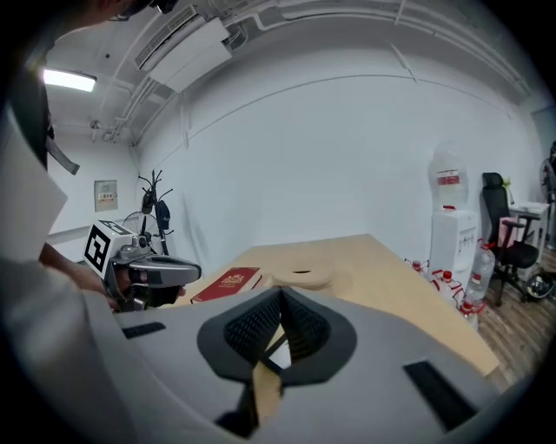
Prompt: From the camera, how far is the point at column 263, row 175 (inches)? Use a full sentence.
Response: The point at column 263, row 175 lies at roughly 42.4 in from the camera.

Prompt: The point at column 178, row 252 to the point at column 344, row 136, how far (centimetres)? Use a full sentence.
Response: The point at column 178, row 252 and the point at column 344, row 136 sit about 242.2 cm from each other.

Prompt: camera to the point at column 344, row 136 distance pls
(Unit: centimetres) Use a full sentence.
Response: The depth of the point at column 344, row 136 is 85.1 cm.

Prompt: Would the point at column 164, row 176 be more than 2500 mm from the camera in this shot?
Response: No

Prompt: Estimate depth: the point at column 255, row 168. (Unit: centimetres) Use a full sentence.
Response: Relative to the camera, the point at column 255, row 168 sits at a depth of 108.7 cm.

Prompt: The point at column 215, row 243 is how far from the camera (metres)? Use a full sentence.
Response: In camera coordinates, the point at column 215, row 243 has a depth of 1.351 m.

